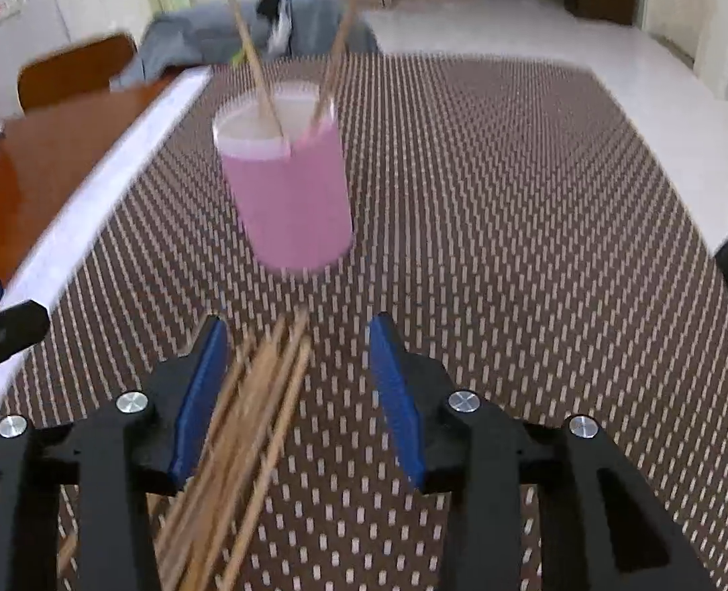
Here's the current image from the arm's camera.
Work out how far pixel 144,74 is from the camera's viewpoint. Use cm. About 61.8 cm from the camera.
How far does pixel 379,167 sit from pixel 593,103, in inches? About 12.5 in apart.
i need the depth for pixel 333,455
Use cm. Estimated at 22.2 cm.
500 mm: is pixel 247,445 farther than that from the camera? No.
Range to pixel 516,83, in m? I'd estimate 0.471 m.
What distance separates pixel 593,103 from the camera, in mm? Roughly 437 mm.
